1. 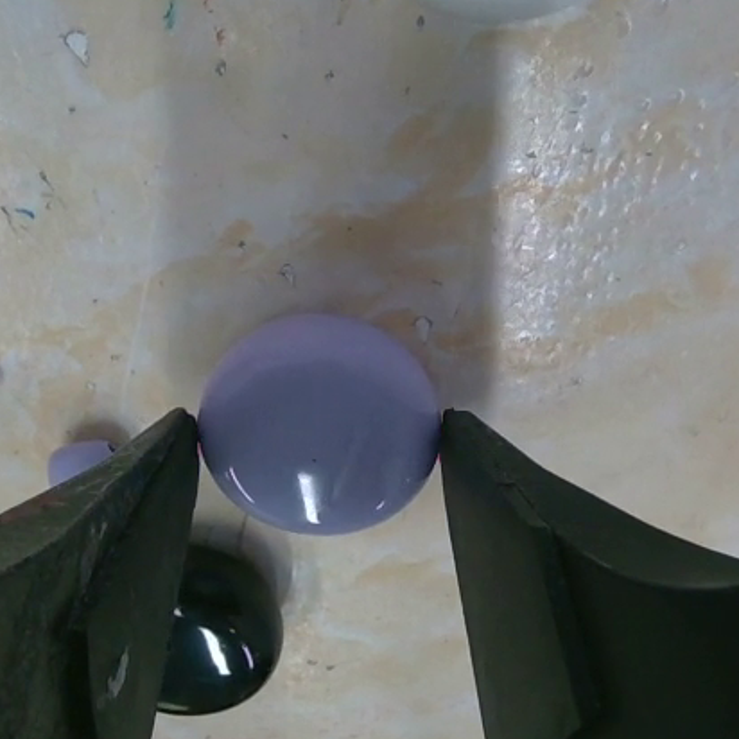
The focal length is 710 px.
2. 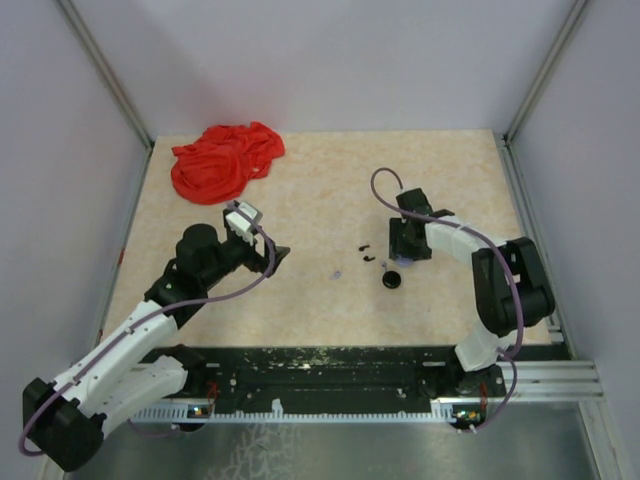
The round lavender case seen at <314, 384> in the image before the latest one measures 4.7cm across.
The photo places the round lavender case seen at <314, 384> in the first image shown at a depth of 13.2cm.
